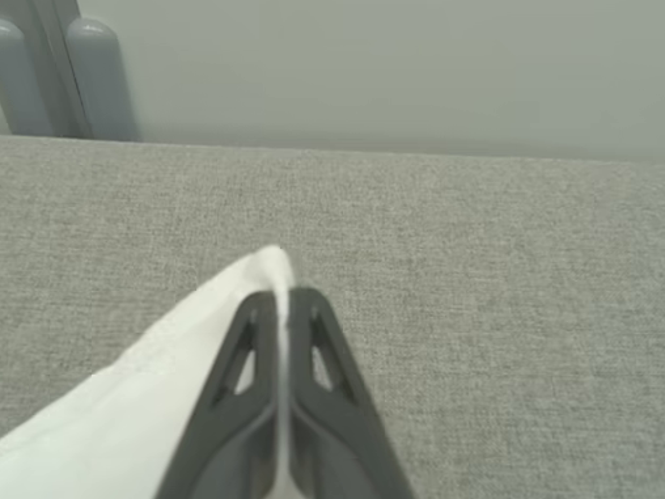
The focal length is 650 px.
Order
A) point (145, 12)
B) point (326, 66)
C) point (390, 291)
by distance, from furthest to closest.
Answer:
point (326, 66), point (145, 12), point (390, 291)

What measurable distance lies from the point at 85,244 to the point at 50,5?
1.111ft

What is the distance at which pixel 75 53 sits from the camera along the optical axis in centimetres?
48.6

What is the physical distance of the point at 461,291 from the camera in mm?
206

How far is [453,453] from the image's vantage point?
171 millimetres

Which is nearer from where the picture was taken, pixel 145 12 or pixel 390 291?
pixel 390 291

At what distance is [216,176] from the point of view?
23.4 centimetres

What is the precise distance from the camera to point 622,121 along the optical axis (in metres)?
0.53

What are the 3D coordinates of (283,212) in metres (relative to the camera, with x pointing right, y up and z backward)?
(-0.017, 0.013, -0.224)

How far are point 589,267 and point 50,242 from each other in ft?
0.58

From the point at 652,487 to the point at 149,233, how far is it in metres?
0.16

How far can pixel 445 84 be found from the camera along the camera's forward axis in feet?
1.73

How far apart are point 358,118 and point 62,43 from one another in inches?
9.63

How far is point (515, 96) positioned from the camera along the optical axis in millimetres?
532

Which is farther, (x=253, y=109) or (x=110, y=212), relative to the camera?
(x=253, y=109)

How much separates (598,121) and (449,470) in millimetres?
437

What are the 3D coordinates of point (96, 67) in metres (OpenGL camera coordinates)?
(-0.188, 0.146, -0.501)

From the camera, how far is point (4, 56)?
484 millimetres

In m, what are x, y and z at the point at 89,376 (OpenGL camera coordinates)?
(-0.066, -0.035, -0.170)

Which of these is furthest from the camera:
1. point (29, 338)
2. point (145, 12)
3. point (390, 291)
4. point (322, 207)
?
point (145, 12)

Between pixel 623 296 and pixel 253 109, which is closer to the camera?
pixel 623 296

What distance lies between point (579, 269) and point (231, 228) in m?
0.11

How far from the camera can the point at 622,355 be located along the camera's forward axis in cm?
19.8
